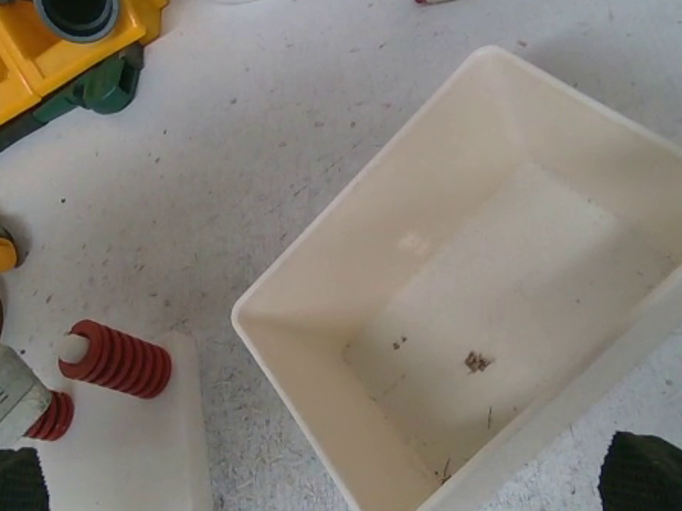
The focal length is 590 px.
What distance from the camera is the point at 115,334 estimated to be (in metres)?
0.29

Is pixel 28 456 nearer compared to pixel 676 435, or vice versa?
pixel 28 456

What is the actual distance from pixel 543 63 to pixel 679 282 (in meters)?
0.16

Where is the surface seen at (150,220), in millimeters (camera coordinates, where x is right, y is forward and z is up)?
(-129, 393, 24)

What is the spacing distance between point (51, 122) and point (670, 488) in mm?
544

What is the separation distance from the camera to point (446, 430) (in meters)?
0.25

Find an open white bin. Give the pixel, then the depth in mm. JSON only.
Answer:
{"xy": [356, 231], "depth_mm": 242}

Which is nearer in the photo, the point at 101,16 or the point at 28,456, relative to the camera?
the point at 28,456

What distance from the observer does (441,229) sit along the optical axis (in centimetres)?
27.2

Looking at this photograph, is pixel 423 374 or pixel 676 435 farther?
pixel 423 374

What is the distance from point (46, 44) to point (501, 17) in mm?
371

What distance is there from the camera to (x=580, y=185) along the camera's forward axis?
0.26 metres

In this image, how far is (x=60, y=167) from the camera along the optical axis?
475mm

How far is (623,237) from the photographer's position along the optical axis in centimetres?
24.3

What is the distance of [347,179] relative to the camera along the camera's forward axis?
1.063 feet

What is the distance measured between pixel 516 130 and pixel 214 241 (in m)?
0.19

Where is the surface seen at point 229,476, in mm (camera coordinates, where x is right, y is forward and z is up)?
(-55, 289, -110)

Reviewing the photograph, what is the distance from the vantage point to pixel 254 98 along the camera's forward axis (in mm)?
387
